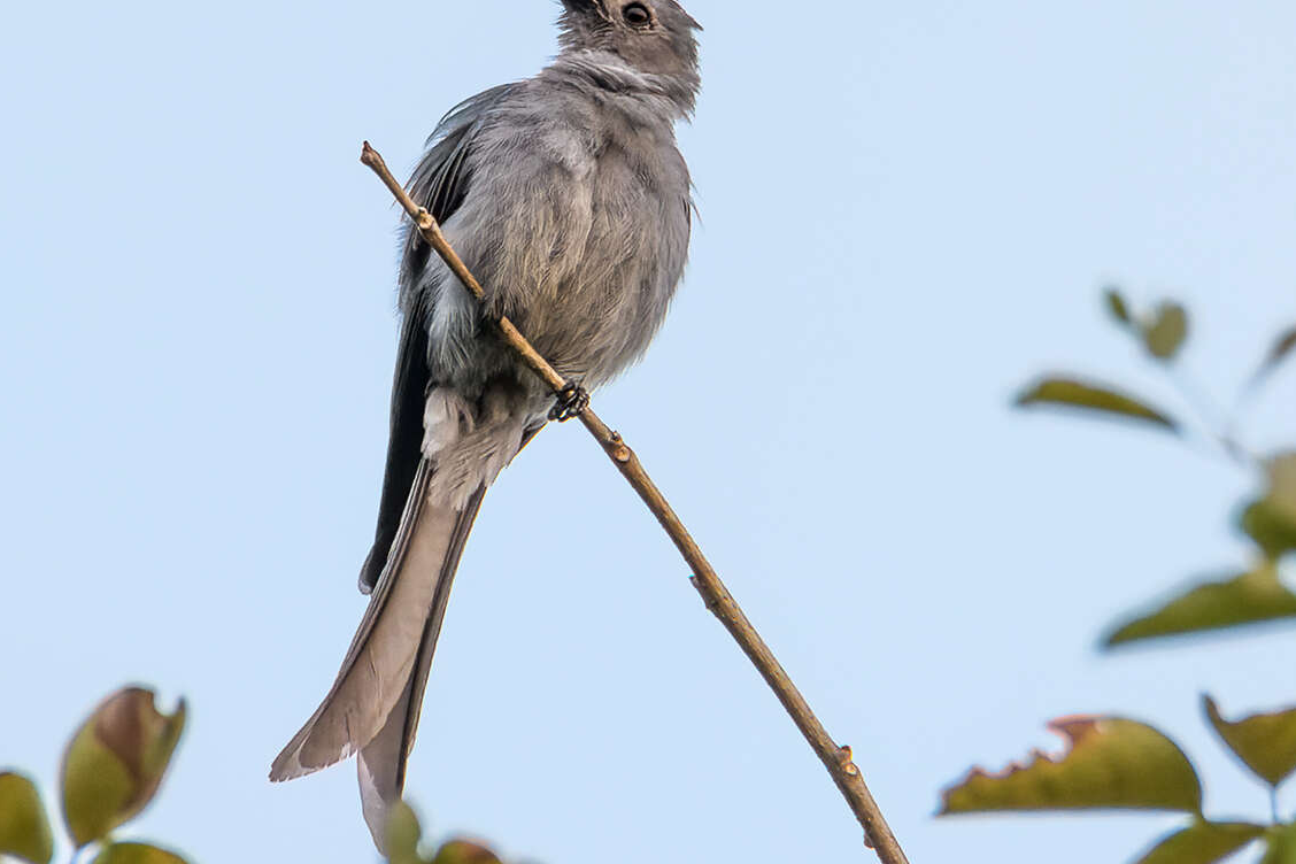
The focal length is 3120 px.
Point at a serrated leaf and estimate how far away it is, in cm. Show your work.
Location: (1087, 773)
Edges: (940, 796), (1190, 762)
Apparent size = √((1190 - 940)² + (796 - 762)²) = 252 px
Actual size ≈ 6.4 cm
Depth = focal length · actual size / apparent size = 3120 · 6.4 / 252 = 79.2 cm
